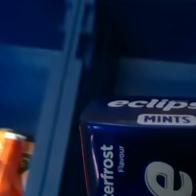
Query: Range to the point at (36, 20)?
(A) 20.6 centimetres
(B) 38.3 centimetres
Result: A
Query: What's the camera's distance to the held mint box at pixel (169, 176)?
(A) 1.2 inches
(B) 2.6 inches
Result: B
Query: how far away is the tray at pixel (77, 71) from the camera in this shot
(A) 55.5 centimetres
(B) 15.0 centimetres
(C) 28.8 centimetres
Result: B
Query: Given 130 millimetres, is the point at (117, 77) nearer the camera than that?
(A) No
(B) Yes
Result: A
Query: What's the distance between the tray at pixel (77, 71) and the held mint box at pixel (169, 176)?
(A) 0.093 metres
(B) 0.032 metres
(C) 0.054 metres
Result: A
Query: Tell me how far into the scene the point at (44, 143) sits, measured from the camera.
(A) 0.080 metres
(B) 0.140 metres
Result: B
